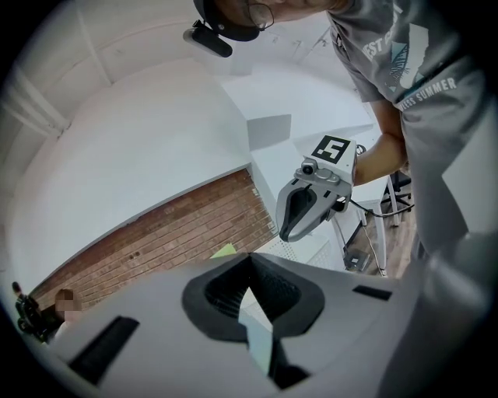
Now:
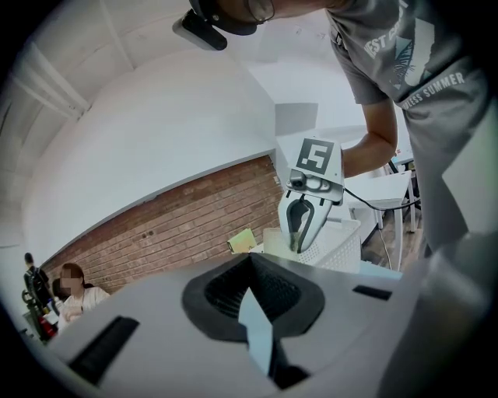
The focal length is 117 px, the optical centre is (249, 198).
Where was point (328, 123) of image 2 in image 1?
[304, 131]
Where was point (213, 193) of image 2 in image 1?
[194, 210]
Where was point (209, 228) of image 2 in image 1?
[193, 245]
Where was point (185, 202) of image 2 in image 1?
[167, 221]
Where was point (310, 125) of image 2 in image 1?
[284, 136]
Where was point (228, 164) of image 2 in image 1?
[205, 182]
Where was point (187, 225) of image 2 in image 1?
[172, 244]
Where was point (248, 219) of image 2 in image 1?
[230, 233]
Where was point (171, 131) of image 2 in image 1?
[148, 152]
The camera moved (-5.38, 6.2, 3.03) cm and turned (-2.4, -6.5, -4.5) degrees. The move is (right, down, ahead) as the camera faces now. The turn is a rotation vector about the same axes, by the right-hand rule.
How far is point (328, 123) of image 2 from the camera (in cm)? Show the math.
In image 1: (304, 131)
Lens distortion: too large to triangulate
Estimated depth ≈ 90.0 cm
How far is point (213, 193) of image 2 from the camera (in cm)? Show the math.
In image 1: (194, 210)
Lens distortion: small
Corrected for the turn = (194, 210) rotated by (2.4, 6.5, 4.5) degrees = (209, 201)
Disparity in y = 201 - 193 = 8 px, too small to triangulate
Estimated depth ≈ 78.4 cm
